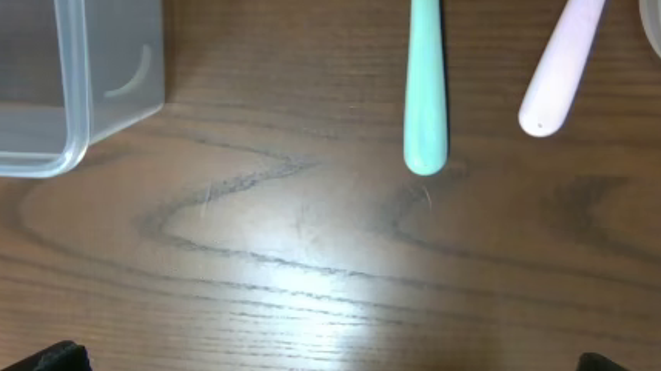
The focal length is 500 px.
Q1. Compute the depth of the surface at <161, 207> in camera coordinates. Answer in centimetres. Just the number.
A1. 29.2

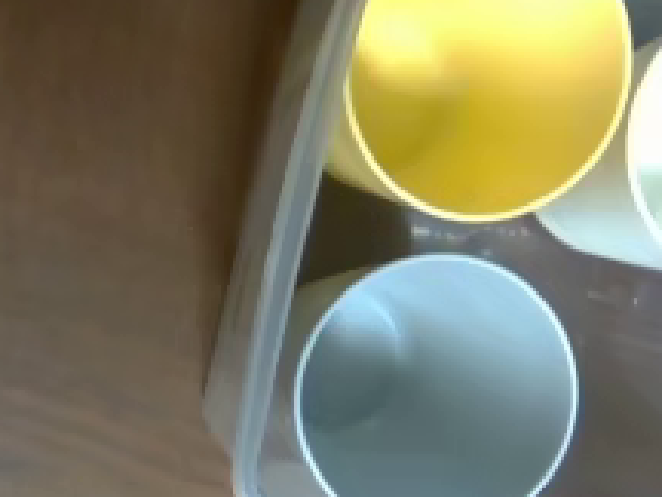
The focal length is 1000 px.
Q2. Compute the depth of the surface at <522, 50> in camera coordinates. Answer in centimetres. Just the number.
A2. 30.9

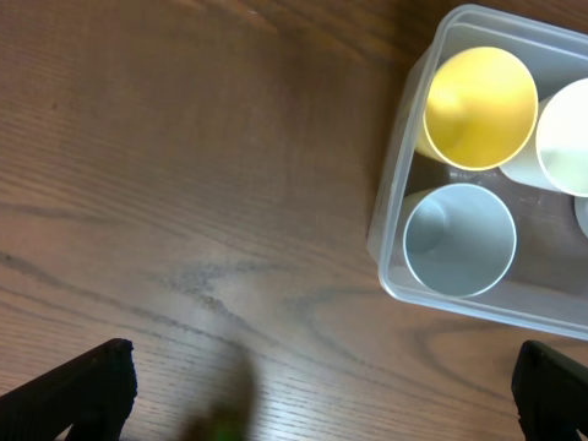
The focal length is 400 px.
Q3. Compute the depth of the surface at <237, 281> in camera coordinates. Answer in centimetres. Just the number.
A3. 34.2

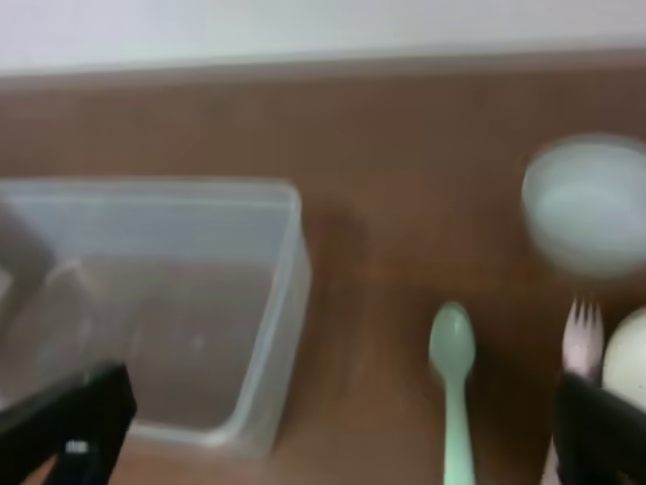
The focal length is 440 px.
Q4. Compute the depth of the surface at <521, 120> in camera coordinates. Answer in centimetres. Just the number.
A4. 46.1

